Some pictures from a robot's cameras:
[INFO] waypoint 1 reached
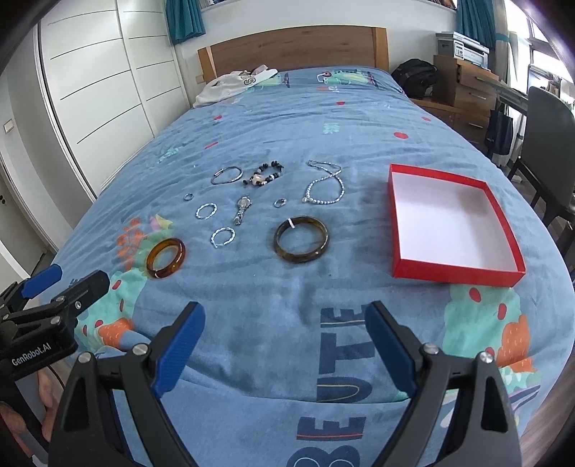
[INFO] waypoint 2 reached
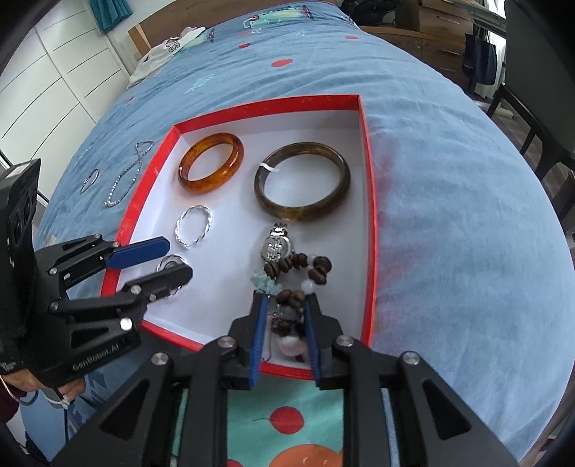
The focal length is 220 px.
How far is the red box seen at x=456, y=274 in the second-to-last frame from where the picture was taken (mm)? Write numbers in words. one hundred ninety-seven millimetres
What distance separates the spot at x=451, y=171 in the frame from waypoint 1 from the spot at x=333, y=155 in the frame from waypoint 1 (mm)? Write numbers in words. two hundred sixty-seven millimetres
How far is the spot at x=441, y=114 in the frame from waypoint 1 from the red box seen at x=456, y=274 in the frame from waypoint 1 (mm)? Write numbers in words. one thousand six hundred seventy-eight millimetres
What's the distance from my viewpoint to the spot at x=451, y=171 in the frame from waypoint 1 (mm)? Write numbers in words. three hundred fifty-four millimetres
